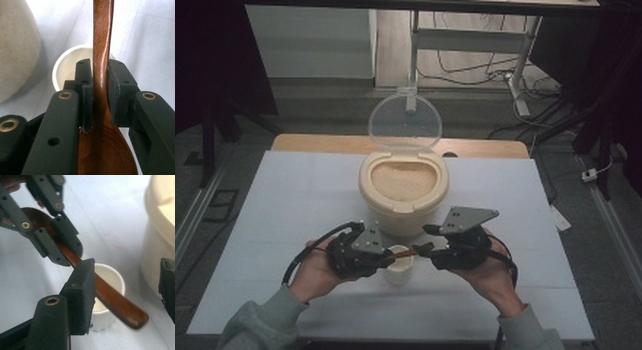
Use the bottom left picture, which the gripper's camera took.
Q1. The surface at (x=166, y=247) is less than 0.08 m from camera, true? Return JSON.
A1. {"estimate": false}

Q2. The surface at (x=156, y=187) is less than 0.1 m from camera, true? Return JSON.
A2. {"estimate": false}

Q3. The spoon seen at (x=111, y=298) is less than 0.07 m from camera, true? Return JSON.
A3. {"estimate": false}

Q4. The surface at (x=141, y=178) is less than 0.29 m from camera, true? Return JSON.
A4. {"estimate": false}

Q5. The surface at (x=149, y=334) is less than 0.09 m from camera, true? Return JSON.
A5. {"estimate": false}

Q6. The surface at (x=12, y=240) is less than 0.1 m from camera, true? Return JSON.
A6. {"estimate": false}

